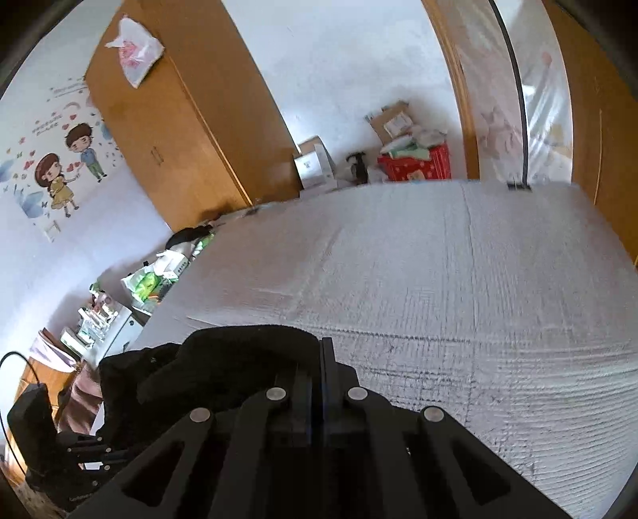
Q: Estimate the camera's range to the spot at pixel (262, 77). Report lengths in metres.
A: 1.004 metres.
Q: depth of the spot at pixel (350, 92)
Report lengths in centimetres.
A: 95.9 centimetres.
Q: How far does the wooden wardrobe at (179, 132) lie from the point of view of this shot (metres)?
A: 0.819 metres.
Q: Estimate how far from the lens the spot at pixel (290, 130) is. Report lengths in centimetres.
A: 124.5 centimetres.
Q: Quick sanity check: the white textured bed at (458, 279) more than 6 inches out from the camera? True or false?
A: True.
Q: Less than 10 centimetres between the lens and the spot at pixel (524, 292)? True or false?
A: False.
